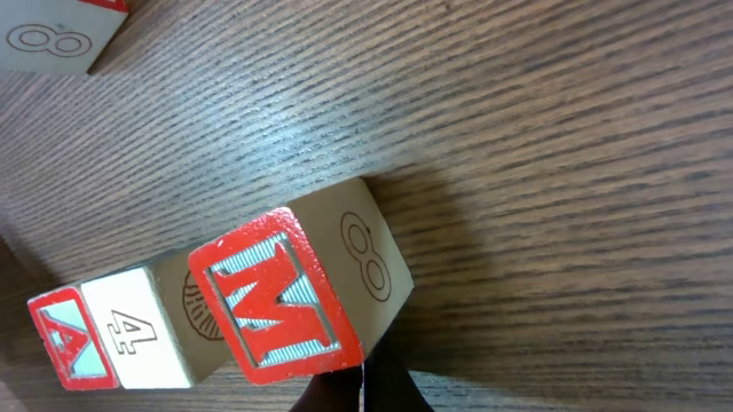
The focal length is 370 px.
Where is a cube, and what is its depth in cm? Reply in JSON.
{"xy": [304, 278], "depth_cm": 6.2}
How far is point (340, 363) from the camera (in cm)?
6.3
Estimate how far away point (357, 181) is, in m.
0.084
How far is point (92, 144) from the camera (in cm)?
12.5
